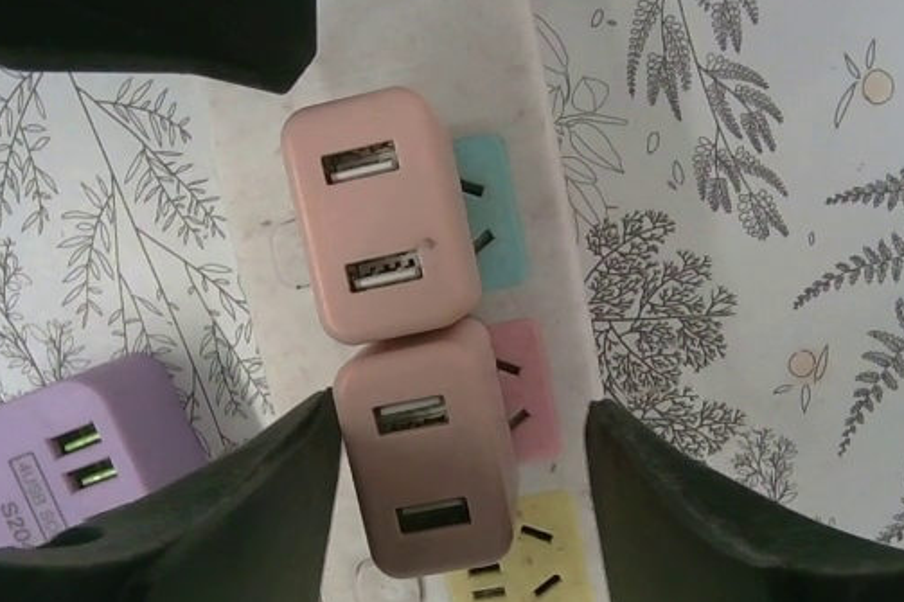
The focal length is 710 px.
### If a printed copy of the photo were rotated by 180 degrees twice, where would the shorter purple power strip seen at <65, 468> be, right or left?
Left.

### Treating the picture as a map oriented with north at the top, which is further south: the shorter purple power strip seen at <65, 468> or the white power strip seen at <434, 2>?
The shorter purple power strip.

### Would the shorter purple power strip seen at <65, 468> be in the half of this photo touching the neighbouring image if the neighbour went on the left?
Yes.

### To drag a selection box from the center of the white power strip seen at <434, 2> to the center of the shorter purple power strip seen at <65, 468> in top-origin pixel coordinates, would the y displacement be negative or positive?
Positive.

